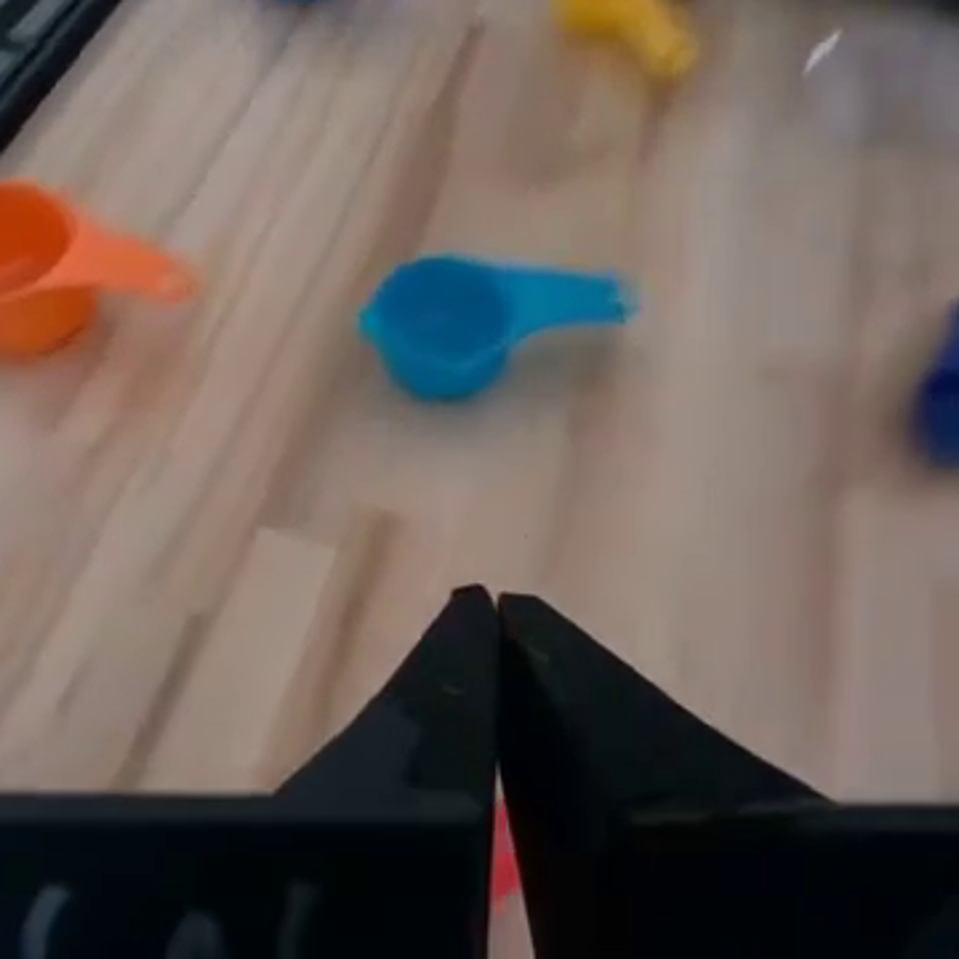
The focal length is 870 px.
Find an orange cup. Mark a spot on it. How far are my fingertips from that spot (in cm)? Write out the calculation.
Where the fingertips would meet: at (506, 638), depth: about 11.0 cm
Orange cup: at (9, 254), depth: about 48.3 cm
Ahead = object depth - fingertip depth = 48.3 - 11.0 = 37.3 cm
Right of the fingertips: about -24.5 cm
Down from the fingertips: about -15.1 cm
Total distance = sqrt(ahead^2 + right^2 + down^2) = sqrt(37.3^2 + (-24.5)^2 + (-15.1)^2) = 47.1 cm
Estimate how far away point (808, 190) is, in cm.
54.2
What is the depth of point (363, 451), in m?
0.441
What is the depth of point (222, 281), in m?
0.494
